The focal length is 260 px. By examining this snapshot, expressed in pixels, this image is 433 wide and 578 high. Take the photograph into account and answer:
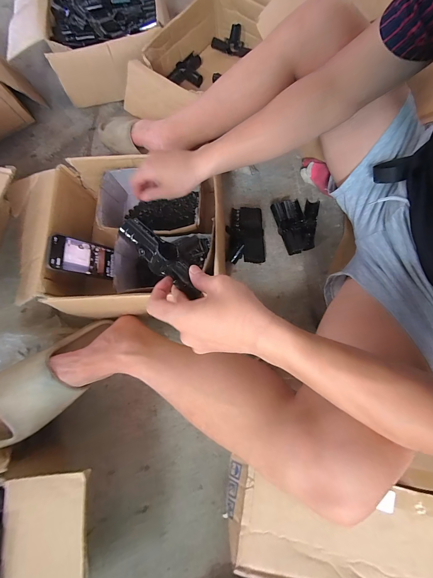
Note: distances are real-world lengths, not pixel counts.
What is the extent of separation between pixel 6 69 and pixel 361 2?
2.951 ft

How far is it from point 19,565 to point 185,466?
234 millimetres

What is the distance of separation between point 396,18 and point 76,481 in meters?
0.666

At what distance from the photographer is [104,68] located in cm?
66.3

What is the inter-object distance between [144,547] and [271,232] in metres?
0.634

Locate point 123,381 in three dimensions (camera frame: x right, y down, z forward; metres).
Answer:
(-0.180, 0.174, 0.578)

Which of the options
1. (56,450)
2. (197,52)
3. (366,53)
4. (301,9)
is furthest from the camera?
(197,52)

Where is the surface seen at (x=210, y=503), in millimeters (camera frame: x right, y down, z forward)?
(-4, 370, 530)

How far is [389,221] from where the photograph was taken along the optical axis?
40.2 centimetres

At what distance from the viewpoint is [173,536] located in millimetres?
526

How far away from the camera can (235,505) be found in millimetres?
419

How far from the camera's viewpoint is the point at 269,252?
608mm

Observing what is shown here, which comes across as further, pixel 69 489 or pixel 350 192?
pixel 350 192

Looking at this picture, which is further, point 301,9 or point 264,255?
point 264,255

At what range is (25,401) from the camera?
0.461 meters

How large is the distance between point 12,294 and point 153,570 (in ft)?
1.946

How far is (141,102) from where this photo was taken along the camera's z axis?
0.617 metres

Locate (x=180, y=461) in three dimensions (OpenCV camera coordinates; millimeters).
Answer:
(-60, 308, 547)

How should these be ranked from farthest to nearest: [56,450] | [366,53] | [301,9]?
[56,450] > [301,9] > [366,53]

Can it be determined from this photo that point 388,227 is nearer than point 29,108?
Yes

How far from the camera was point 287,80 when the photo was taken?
0.420 metres

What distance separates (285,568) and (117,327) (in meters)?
0.423

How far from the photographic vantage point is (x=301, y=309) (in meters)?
0.579
